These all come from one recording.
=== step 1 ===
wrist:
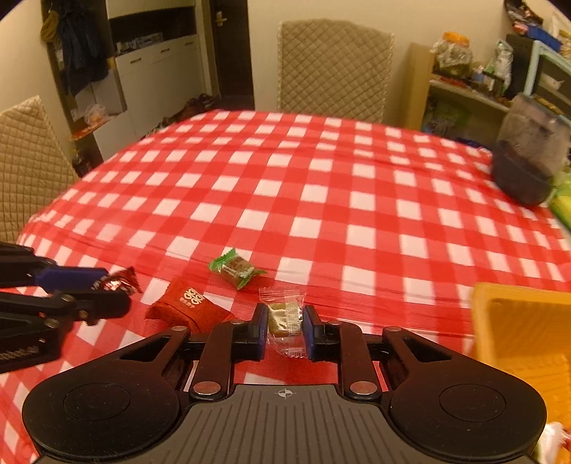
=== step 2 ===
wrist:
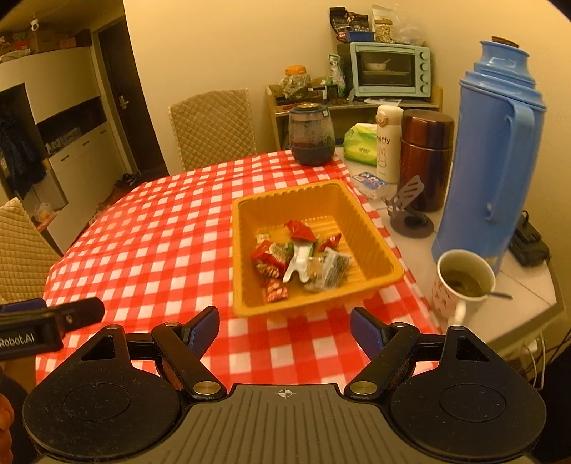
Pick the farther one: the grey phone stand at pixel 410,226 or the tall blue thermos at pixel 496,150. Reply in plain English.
Of the grey phone stand at pixel 410,226 and the tall blue thermos at pixel 496,150, the one sitting further away is the grey phone stand.

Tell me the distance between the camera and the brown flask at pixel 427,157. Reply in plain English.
Judging by eye, the brown flask at pixel 427,157 is 43.2cm from the camera.

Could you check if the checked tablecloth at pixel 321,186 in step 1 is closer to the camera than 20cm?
no

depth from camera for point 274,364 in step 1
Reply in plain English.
From where the picture was taken, point 274,364 in step 1 is about 17.3cm away.

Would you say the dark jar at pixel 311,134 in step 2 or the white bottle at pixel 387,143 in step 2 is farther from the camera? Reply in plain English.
Measured from the camera, the farther of the dark jar at pixel 311,134 in step 2 and the white bottle at pixel 387,143 in step 2 is the dark jar.

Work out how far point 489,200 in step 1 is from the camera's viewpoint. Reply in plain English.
The depth of point 489,200 in step 1 is 28.7cm.

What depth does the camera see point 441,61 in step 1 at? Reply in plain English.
Along the camera's viewing axis, point 441,61 in step 1 is 67.4cm out.

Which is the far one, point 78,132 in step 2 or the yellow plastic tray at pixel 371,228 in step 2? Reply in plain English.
Of the two, point 78,132 in step 2 and the yellow plastic tray at pixel 371,228 in step 2, the farther is point 78,132 in step 2.

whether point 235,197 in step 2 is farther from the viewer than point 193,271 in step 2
yes

